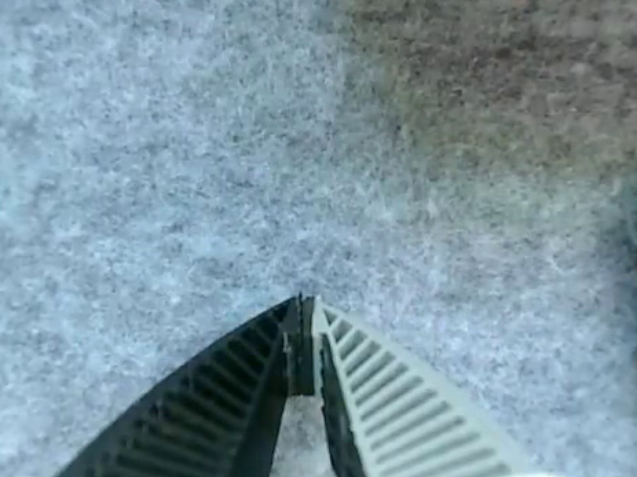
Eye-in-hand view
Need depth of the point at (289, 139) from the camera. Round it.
That's 11 centimeters.
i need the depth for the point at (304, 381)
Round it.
Looks like 12 centimeters.
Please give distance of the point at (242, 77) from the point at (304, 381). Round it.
About 6 centimeters, straight-line.
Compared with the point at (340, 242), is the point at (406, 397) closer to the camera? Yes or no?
Yes.
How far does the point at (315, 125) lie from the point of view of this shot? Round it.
It's roughly 11 centimeters from the lens.
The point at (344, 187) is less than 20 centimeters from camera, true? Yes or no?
Yes.
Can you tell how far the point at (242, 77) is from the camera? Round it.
11 centimeters or so.
